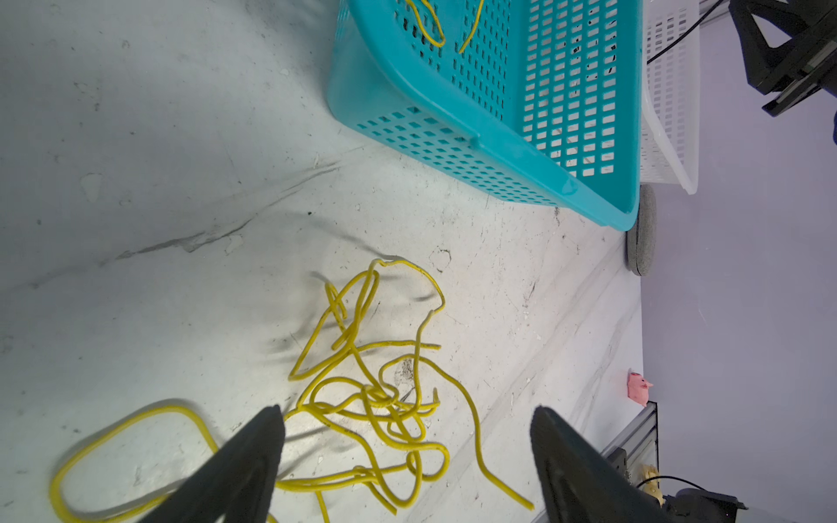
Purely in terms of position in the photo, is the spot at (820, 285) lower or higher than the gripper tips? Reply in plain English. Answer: In the photo, the spot at (820, 285) appears higher than the gripper tips.
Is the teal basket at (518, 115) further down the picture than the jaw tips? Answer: No.
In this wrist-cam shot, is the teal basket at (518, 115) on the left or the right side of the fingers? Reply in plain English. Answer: Confirmed: right.
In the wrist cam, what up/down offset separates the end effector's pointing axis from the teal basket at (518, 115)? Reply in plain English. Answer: Moving 7.4 centimeters up aligns it.
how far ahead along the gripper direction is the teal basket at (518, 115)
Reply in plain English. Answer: Around 27.1 centimeters to go.
